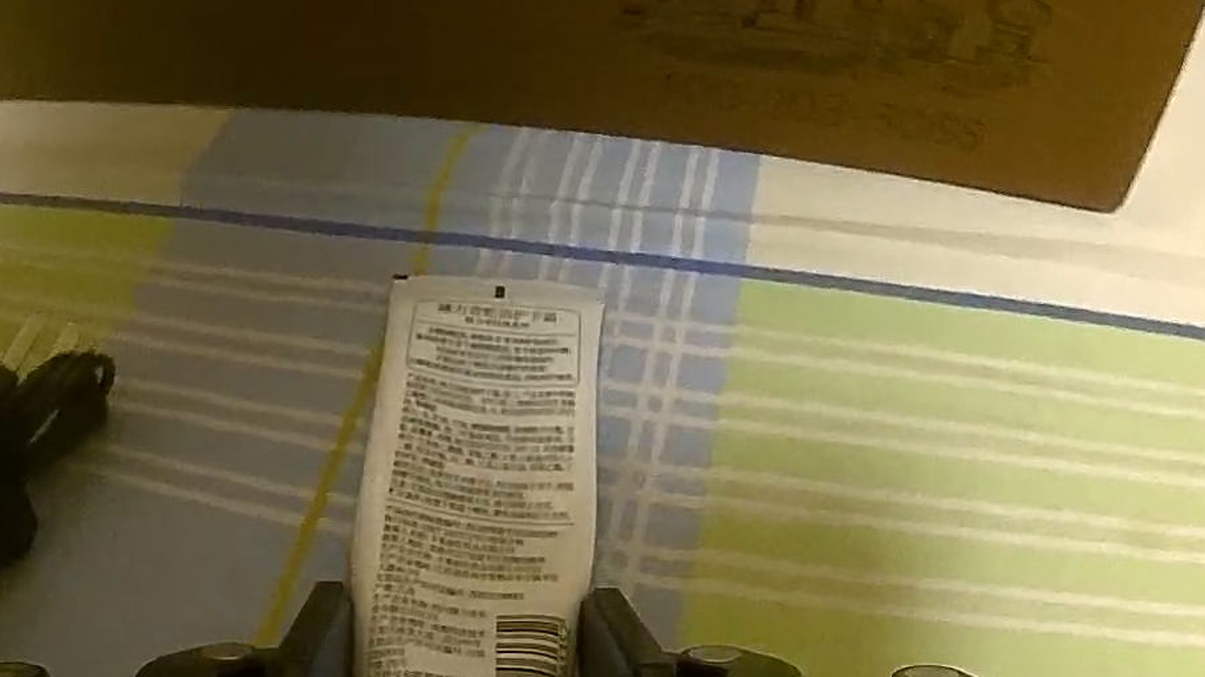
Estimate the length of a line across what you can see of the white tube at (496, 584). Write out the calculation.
Real size ≈ 3.5 cm
Opposite edges: (352, 576), (586, 590)
Size in the image = √((586 - 352)² + (590 - 576)²) = 234 px
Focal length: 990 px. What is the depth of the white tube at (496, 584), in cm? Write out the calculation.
Depth = focal length · real size / size in the image = 990 · 3.5 / 234 = 14.8 cm
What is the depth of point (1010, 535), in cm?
16.9
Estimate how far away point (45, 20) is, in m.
0.26
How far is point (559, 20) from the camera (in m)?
0.21
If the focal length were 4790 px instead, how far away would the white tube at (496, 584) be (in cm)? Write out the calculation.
Depth = focal length · real size / size in the image = 4790 · 3.5 / 234 = 71.6 cm
